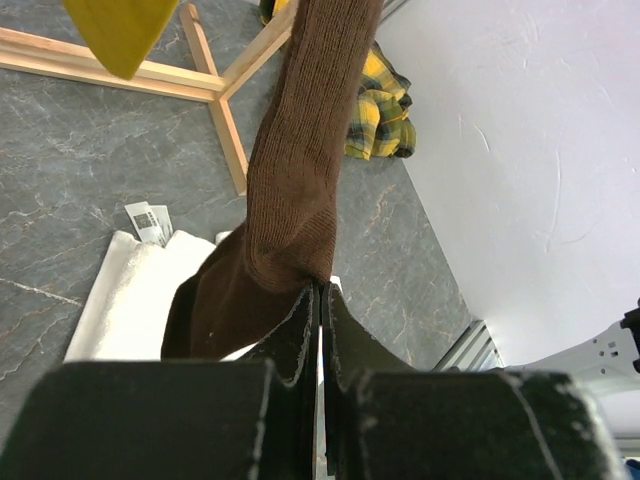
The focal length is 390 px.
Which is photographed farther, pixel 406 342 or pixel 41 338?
pixel 406 342

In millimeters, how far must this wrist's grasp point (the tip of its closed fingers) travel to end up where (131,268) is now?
253

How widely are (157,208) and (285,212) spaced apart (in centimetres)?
31.6

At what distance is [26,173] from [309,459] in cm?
37.9

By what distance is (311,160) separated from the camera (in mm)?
145

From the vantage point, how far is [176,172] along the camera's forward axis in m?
0.444

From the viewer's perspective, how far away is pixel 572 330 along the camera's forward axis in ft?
2.559

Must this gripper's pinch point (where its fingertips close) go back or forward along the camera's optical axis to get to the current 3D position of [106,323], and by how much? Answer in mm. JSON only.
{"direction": "forward", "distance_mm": 164}

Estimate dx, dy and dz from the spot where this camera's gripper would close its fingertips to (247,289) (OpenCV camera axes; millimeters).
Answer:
(-31, 1, 12)

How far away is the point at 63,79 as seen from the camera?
1.264ft

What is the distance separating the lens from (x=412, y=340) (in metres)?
0.665

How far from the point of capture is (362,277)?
62.7 centimetres

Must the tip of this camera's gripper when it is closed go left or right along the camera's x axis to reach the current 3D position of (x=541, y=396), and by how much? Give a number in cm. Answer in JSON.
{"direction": "right", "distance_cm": 2.0}

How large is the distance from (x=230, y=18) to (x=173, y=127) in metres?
0.265

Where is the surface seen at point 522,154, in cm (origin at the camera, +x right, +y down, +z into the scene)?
(39.0, -17.2, 77.0)

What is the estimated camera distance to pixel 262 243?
0.142m

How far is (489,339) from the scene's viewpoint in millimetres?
881

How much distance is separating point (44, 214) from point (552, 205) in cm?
80.6

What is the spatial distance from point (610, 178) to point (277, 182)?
76.9cm

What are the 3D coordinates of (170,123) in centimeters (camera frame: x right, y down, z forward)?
(-18.4, -14.0, 46.0)

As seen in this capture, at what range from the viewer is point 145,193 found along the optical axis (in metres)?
0.408

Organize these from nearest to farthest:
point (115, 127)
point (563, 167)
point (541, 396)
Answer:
point (541, 396)
point (115, 127)
point (563, 167)

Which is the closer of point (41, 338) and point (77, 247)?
point (41, 338)

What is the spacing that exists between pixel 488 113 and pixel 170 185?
0.650m

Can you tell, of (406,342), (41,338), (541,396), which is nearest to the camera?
(541,396)

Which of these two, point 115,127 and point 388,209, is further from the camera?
point 388,209

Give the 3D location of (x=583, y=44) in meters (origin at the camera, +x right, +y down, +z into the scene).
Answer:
(0.453, -0.347, 0.681)
